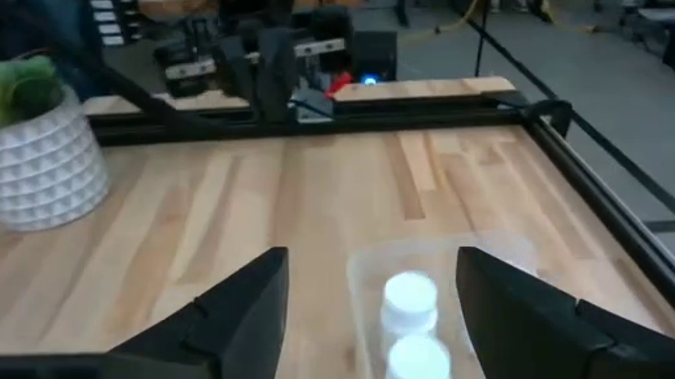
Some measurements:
[request] How far away does pixel (422, 13) sit from the point where this was shot (millimeters)? Number only.
[reply] 4627
[request] how much farther is the basket @ (511, 247) compared to pixel (219, 318)
Give it in millimeters. Number only.
[reply] 365
[request] which of pixel (465, 159) and pixel (309, 209) does the camera see from farther away
[reply] pixel (465, 159)
[request] How far back from the lens is pixel (30, 209) (millimeters)? Number only.
[reply] 466
[request] Pixel (650, 63) is how far from the camera (millimeters)? Number only.
[reply] 3302
